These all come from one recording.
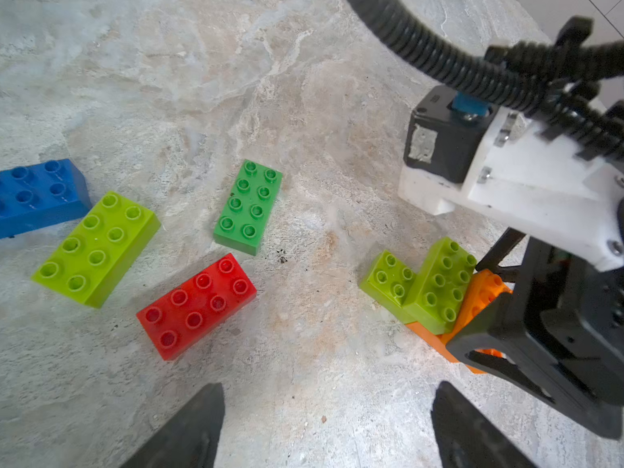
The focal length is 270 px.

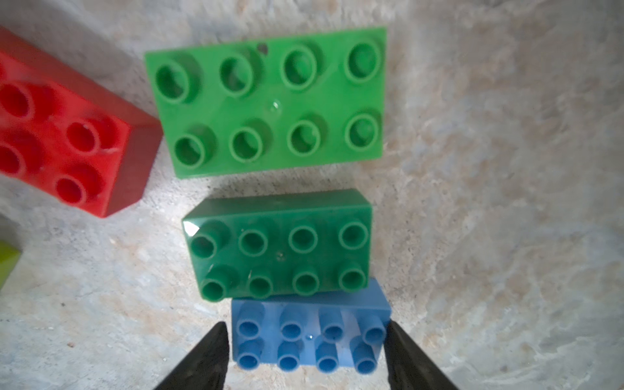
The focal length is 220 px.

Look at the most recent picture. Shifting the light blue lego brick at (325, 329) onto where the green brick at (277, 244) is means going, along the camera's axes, 0.02 m to the left, 0.03 m up and 0.01 m back.
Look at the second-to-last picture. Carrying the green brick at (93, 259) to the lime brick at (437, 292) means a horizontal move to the right in the frame.
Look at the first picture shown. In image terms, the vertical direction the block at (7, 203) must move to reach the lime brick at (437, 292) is down.
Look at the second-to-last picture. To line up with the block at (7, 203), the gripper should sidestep left.
